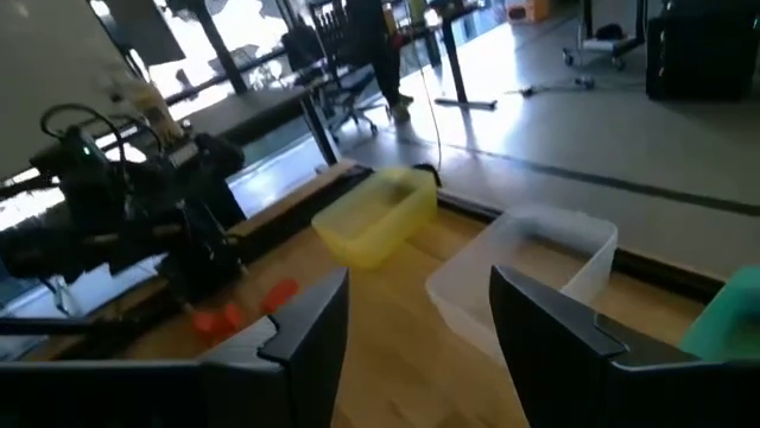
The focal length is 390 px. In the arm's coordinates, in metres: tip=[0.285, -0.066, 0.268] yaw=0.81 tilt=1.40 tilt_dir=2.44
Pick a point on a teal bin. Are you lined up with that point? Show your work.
Teal bin: at (721, 338)
Going straight down, the gripper lands: below the image
Error right in the image ≈ 0.194 m
Error up in the image ≈ 0.137 m
Image right, in the arm's axes = (cos(yaw), sin(yaw)) = (cos(0.81), sin(0.81)) = (0.689, 0.724)
Image up, in the arm's axes = (-sin(yaw), cos(yaw)) = (-0.724, 0.689)
Move = error right * image right + error up * image up = 0.194 * (0.689, 0.724) + 0.137 * (-0.724, 0.689) = (0.034, 0.235) m
Target = tip + move = (0.285, -0.066) + (0.034, 0.235) = (0.319, 0.169) m
Distance to move = sqrt(0.034^2 + 0.235^2) = 0.237 m
Lined up (within 0.02 m)? 0.237 >= 0.02, so no
